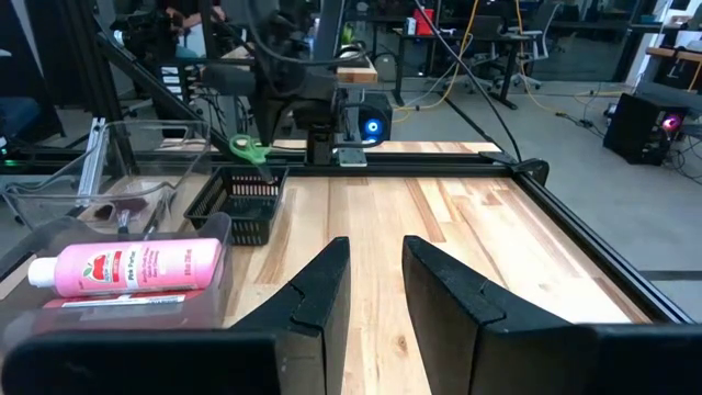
(1) how far is it pixel (255, 32) to pixel (623, 123)
Measure in m. Tell me briefly.
Solution: Around 3.66 meters, point to point.
(2) depth from camera for pixel (140, 17)
Measure in m. Tell me briefly.
Solution: Roughly 1.49 meters.
(3) Pixel (255, 32) or pixel (32, 80): which one is nearer the camera? Tell me briefly.
Solution: Going with pixel (255, 32).
(4) What's the as-the-crow-flies distance from pixel (678, 238) to pixel (72, 291) (m)? Tell me briefly.
Solution: My estimate is 2.74 meters.
